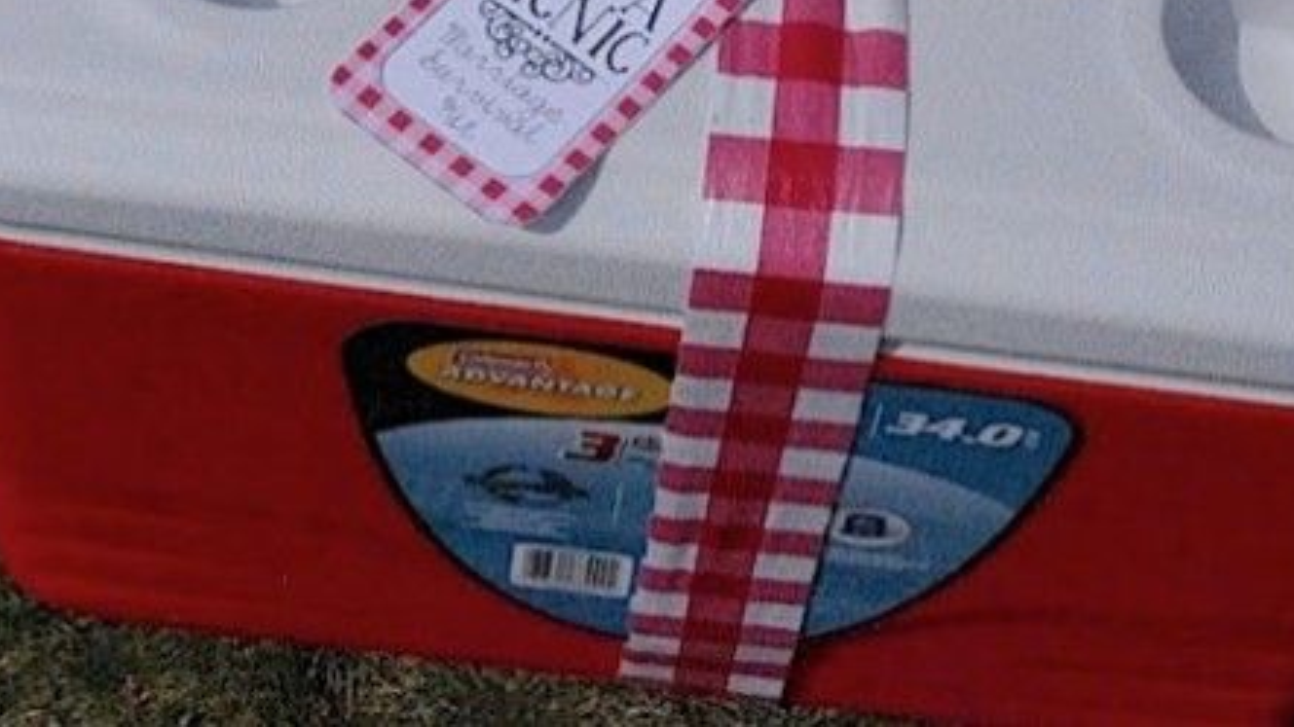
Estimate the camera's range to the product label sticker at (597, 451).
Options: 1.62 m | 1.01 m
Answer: 1.62 m
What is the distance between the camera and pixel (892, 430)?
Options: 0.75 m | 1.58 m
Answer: 1.58 m
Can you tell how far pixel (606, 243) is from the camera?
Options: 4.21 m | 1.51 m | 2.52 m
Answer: 1.51 m
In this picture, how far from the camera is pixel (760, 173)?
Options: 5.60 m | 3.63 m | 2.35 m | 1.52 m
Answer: 1.52 m
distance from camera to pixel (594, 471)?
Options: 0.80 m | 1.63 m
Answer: 1.63 m
